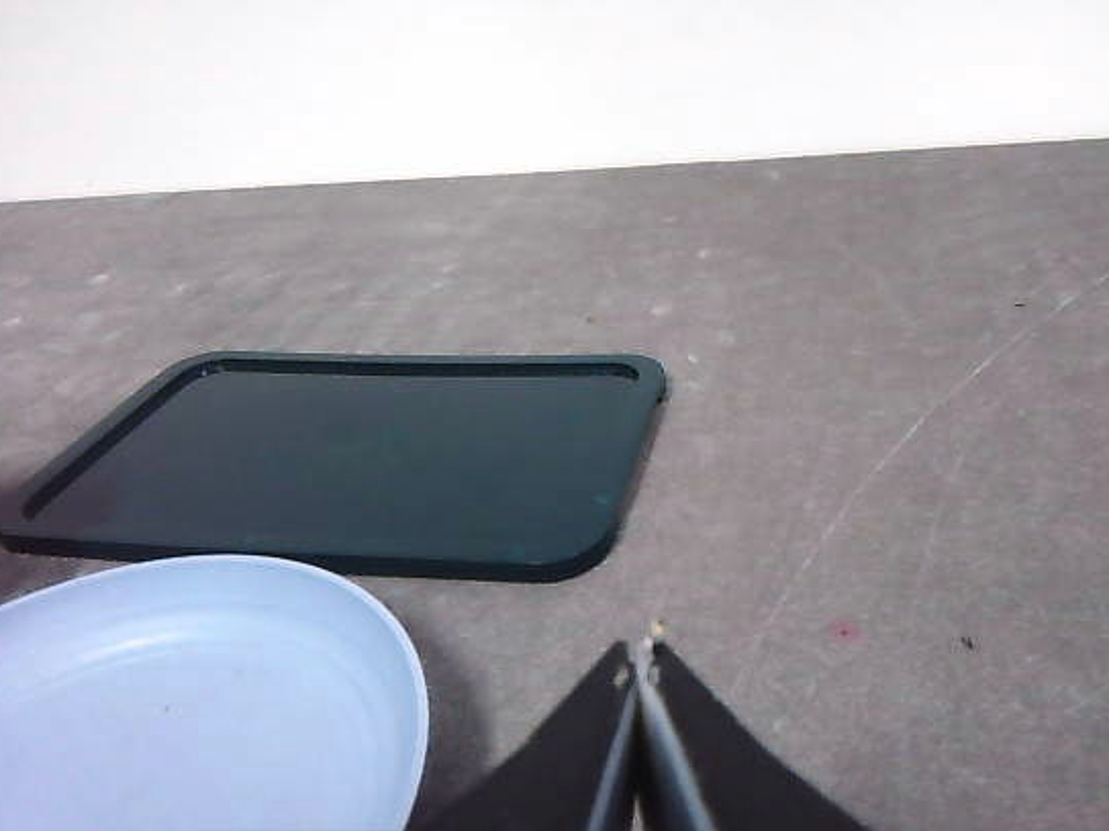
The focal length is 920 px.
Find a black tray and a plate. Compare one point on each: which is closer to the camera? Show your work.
Black tray: pixel (452, 468), depth ~ 38.8 cm
Plate: pixel (203, 699), depth ~ 30.1 cm
Comparison: 30.1 < 38.8
Closer to the camera: plate
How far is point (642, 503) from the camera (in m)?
0.364
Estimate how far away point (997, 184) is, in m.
0.621
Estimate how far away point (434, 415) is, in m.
0.427
